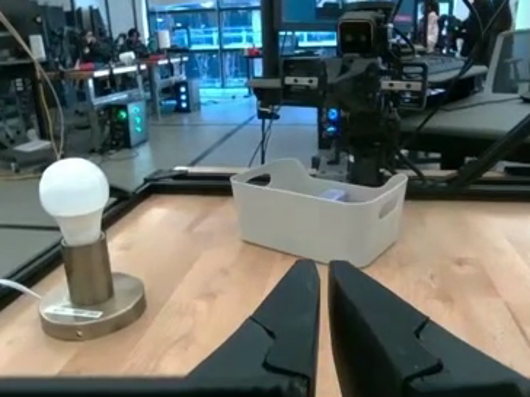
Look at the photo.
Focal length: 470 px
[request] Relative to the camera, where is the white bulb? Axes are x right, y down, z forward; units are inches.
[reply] (-6.9, -0.4, 16.1)
